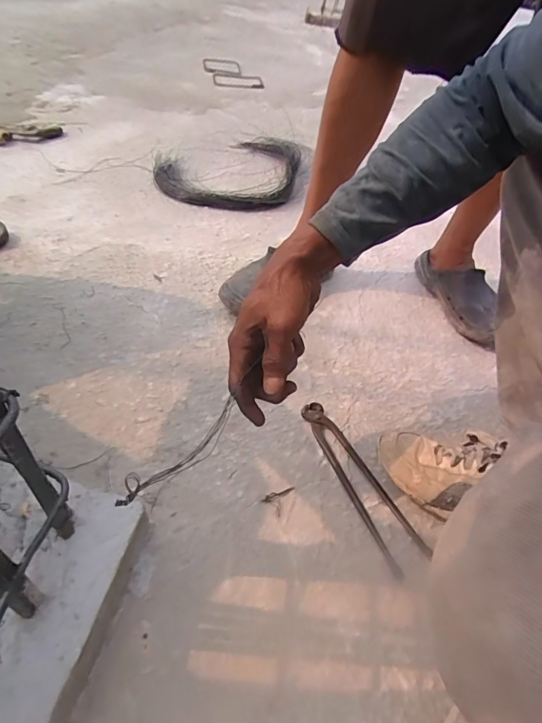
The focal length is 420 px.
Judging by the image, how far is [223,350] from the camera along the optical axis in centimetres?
69.1

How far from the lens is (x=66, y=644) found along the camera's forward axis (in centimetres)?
34.7

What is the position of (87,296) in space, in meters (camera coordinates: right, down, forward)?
(-0.337, -0.121, 0.776)

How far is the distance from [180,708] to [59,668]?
4.51 inches

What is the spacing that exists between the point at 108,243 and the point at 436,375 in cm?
71.3

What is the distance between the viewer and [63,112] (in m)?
1.50

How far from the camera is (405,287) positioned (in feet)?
2.90

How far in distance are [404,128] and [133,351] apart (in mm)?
493

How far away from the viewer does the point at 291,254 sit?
379 millimetres

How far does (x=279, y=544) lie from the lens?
477 millimetres

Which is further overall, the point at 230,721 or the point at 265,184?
the point at 265,184

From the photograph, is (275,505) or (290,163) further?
(290,163)

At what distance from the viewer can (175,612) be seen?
0.42 metres

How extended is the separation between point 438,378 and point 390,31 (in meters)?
0.49

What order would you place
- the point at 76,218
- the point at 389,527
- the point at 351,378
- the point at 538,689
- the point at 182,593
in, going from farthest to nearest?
the point at 76,218
the point at 351,378
the point at 389,527
the point at 182,593
the point at 538,689

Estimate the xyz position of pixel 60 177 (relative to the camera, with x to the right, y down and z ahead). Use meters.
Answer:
(-0.564, -0.492, 1.133)

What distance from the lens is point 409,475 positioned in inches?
19.43

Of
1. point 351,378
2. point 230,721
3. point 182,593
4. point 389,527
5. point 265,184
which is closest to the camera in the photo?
point 230,721

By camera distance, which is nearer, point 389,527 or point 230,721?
point 230,721

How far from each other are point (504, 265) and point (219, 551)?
1.483 feet

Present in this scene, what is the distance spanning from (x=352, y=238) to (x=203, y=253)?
55.9cm

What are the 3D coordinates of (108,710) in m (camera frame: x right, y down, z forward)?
(-0.143, 0.307, 0.365)

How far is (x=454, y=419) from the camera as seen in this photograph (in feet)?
2.10
